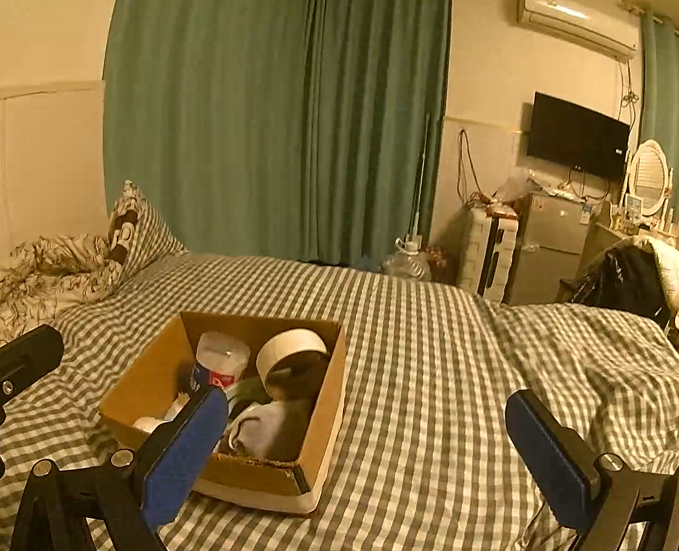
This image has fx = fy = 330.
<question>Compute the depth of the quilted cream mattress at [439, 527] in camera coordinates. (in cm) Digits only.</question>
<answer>Not in view</answer>
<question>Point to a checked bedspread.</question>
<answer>[450, 416]</answer>
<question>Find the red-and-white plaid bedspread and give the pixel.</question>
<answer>Not in view</answer>
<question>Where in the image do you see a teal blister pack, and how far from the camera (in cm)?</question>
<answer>Teal blister pack not visible</answer>
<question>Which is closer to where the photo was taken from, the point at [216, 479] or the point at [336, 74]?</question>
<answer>point at [216, 479]</answer>
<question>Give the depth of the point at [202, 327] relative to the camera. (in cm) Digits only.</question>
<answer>39.6</answer>
